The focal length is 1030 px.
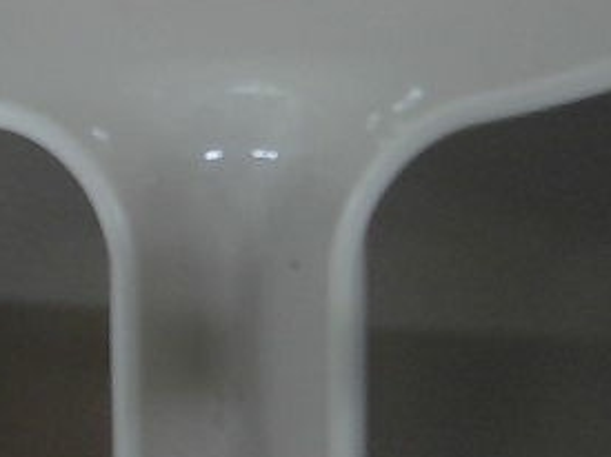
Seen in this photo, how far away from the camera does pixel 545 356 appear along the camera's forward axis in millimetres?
275

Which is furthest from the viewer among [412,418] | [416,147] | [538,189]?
[412,418]

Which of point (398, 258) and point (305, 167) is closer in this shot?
point (305, 167)

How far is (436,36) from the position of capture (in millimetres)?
167

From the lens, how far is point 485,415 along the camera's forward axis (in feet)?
0.924

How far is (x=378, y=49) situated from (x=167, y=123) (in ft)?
0.120

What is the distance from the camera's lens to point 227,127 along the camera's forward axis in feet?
0.519

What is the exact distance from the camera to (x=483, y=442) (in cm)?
28.5

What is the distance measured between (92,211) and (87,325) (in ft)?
0.106

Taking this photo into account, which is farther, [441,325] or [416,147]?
[441,325]

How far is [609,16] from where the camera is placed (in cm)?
16.2

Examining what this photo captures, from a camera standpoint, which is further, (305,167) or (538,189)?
(538,189)

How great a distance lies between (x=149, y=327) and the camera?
5.98 inches

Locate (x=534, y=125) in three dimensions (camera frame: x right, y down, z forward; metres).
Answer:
(0.052, -0.024, 0.248)

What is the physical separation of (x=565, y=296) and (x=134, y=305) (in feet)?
0.480

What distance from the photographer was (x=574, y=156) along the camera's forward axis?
25.2 cm

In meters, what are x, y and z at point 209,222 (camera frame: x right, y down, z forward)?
(-0.014, -0.001, 0.155)

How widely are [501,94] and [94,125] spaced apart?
5.9 cm

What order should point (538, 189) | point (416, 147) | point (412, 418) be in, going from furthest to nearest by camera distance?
point (412, 418)
point (538, 189)
point (416, 147)

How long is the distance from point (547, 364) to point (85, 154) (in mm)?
166

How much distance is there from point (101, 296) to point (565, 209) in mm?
115

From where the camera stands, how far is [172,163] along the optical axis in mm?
153

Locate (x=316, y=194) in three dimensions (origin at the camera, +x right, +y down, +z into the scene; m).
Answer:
(0.002, -0.005, 0.161)
